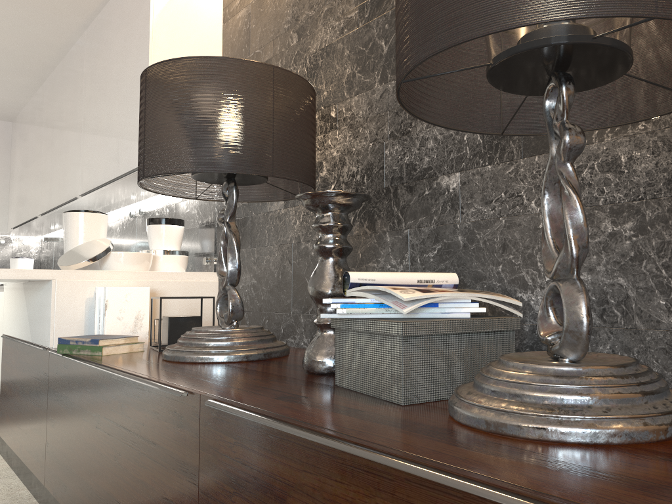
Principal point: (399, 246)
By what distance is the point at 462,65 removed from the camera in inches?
52.0

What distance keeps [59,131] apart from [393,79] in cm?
306

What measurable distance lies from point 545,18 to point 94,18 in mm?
3414

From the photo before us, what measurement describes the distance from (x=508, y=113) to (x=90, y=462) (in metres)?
1.64

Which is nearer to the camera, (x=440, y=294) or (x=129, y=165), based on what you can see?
(x=440, y=294)

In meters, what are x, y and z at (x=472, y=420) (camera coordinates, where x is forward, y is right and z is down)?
(0.91, 0.11, 0.27)

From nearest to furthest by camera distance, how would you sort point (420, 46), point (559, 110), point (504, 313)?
point (420, 46), point (559, 110), point (504, 313)

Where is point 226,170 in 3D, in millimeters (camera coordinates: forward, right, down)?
(1734, -521, -228)

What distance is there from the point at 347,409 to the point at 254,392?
29cm

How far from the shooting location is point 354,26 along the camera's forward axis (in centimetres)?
207

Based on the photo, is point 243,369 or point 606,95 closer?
point 606,95

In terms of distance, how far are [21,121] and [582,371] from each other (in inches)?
221

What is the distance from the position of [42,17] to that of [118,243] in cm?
143

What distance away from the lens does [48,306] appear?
234cm

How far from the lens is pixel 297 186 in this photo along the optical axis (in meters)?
2.24

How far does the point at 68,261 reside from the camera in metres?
2.49

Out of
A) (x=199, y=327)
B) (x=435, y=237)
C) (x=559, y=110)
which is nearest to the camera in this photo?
(x=559, y=110)

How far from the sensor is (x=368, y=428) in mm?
910

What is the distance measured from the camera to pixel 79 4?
126 inches

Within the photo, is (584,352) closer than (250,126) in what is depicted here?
Yes

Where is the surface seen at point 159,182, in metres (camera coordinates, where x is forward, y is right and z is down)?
(2.10, -0.88, -0.23)

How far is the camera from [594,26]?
36.9 inches

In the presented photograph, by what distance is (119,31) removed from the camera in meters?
3.00
